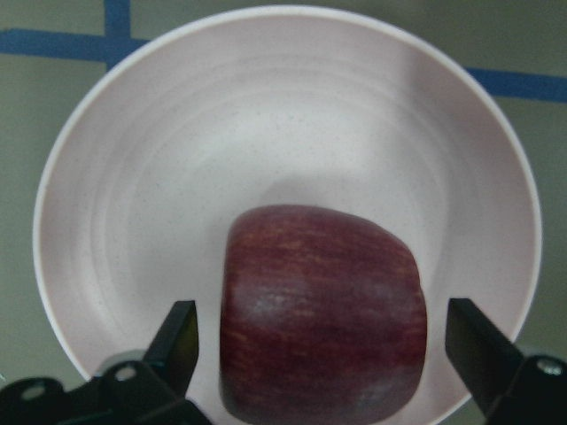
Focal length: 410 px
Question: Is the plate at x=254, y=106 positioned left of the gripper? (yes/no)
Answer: yes

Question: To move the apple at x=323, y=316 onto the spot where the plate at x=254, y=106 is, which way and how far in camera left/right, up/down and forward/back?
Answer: 2.3 cm to the left, 7.0 cm up and 5.2 cm forward

